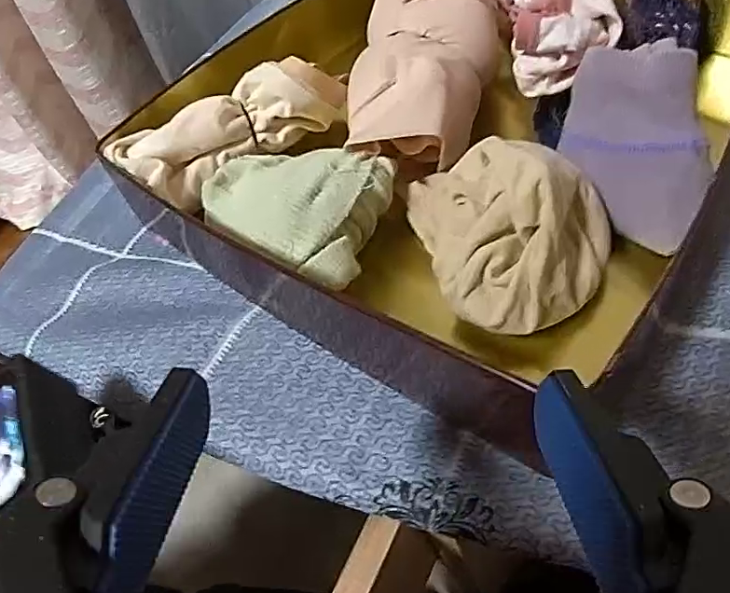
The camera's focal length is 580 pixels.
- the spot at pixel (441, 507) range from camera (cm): 17.0
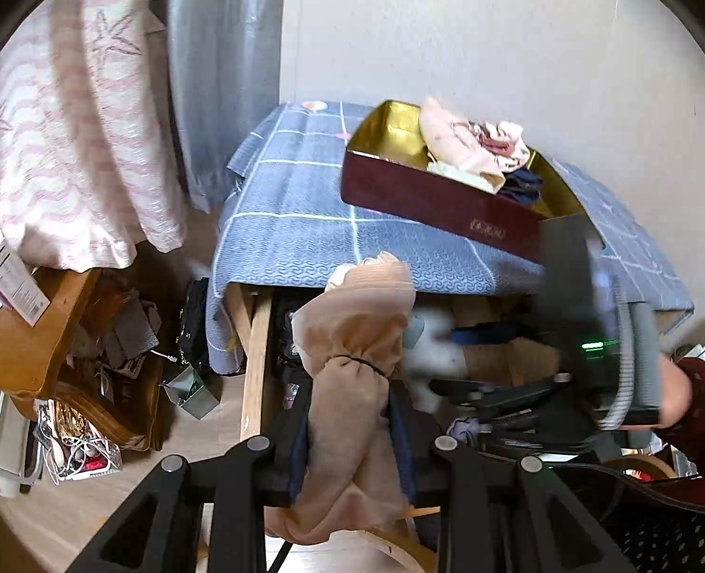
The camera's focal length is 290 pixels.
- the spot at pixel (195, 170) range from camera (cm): 51.3
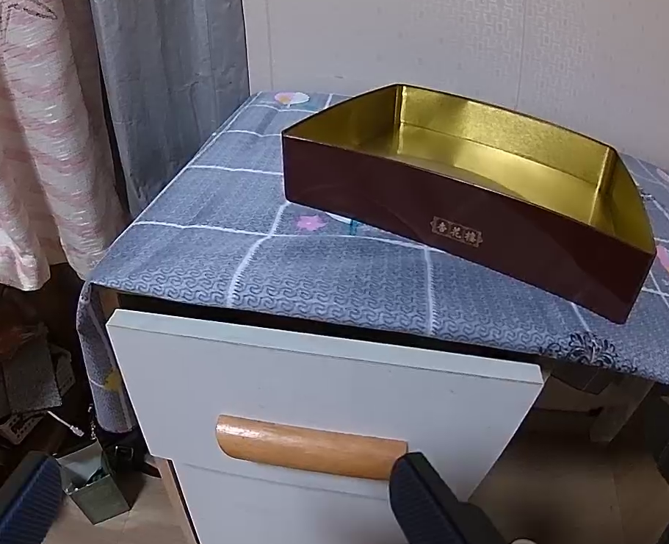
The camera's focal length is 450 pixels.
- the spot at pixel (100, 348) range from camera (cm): 28.1
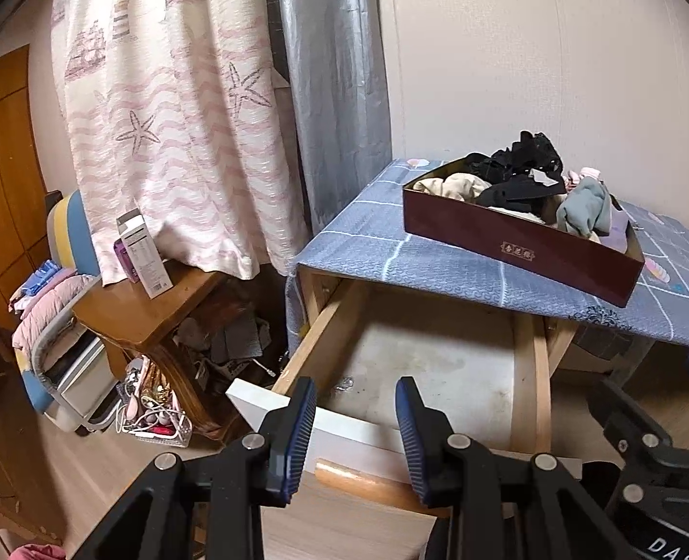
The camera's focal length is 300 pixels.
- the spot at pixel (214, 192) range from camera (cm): 67.0
